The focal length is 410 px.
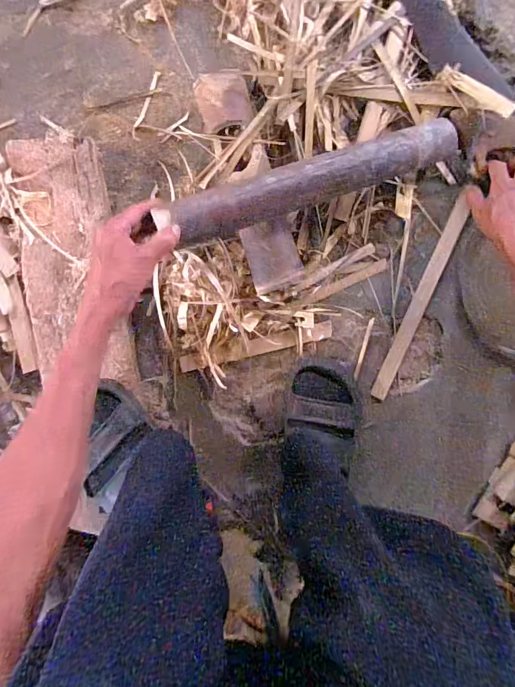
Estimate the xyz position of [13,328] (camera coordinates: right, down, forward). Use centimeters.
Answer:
(-33.9, -3.0, 59.0)

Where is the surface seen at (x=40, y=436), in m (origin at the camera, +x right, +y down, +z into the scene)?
(-0.184, 0.072, 0.381)

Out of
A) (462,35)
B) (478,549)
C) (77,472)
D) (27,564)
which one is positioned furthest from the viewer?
(478,549)

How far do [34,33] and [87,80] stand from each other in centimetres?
11.0

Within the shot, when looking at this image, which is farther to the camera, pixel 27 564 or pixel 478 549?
pixel 478 549

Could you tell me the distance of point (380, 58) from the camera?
1.675ft

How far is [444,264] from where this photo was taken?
0.57 meters

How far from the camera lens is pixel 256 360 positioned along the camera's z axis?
611 millimetres

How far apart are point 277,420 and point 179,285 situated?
0.25m

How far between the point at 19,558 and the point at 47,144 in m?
0.47

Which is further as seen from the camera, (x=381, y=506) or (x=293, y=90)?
(x=381, y=506)

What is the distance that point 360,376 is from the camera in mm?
609

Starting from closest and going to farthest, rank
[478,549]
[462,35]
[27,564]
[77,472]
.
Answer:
[27,564]
[77,472]
[462,35]
[478,549]

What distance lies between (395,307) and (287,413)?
0.723 ft

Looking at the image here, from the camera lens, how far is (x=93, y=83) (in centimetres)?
54.3

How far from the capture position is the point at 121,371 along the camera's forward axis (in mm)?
581

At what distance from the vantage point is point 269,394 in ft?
2.06

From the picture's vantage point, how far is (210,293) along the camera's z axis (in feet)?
1.84

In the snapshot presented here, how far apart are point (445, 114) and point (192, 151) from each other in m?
0.37

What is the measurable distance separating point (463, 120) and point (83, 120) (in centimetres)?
55.2

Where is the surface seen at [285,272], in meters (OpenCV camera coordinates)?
(0.039, -0.100, 0.536)

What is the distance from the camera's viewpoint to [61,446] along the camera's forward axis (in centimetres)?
39.0
